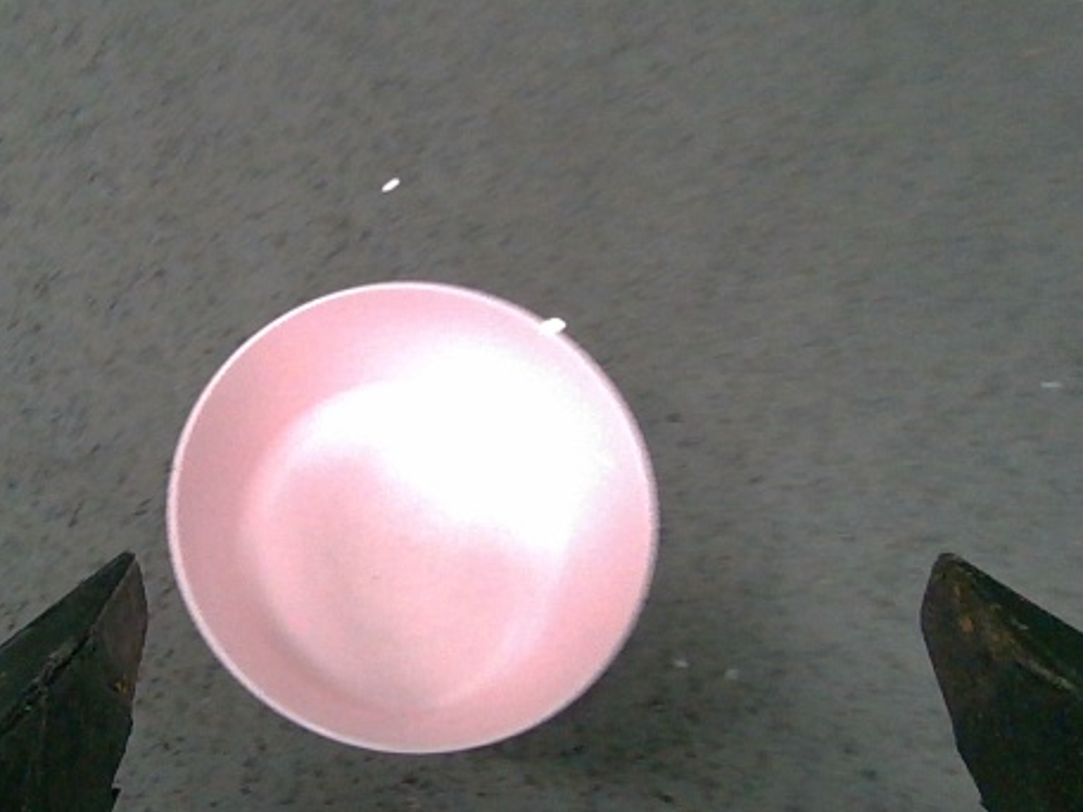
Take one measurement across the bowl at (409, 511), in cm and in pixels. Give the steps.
Actual size ≈ 12.2 cm
Edges: (167, 517), (656, 517)
Size in the image = 656 − 167 = 489 px
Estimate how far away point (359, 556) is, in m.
0.266
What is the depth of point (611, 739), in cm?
25.5
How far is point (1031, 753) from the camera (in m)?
0.084
